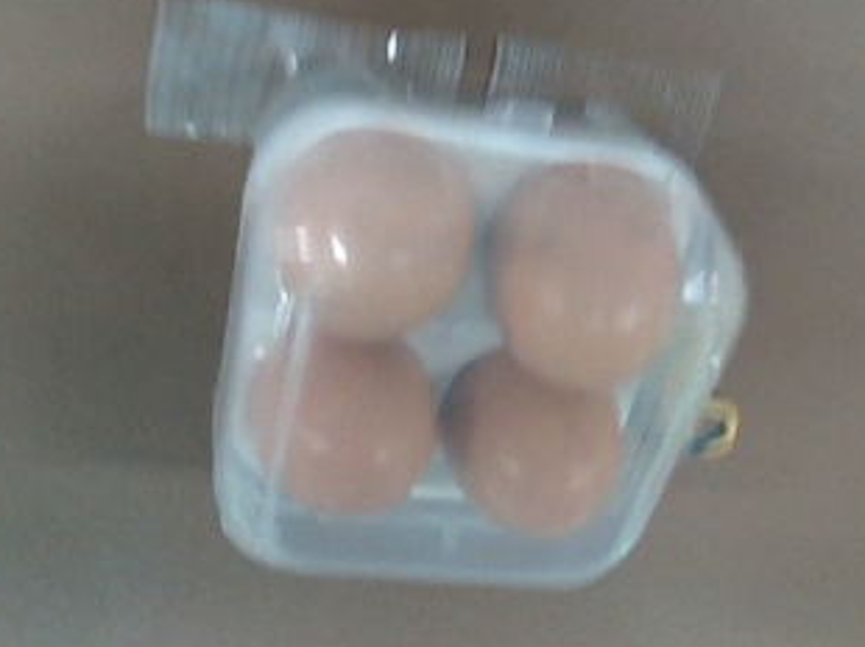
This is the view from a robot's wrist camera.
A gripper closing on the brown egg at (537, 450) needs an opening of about 4.4cm.
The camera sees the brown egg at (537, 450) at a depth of 24.5cm.
